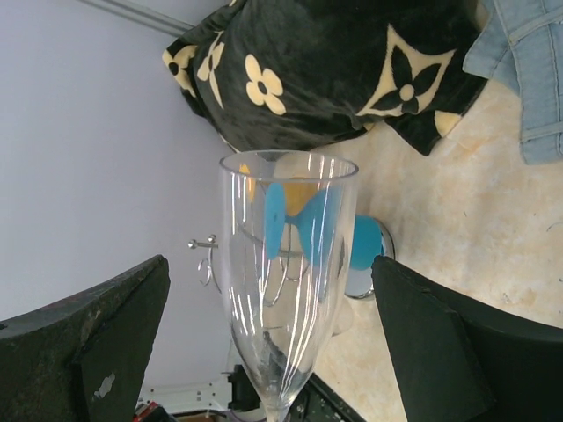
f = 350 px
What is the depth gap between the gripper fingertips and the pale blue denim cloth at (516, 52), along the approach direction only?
~32.5 centimeters
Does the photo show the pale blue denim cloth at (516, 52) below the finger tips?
No
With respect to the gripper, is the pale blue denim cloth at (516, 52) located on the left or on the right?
Right
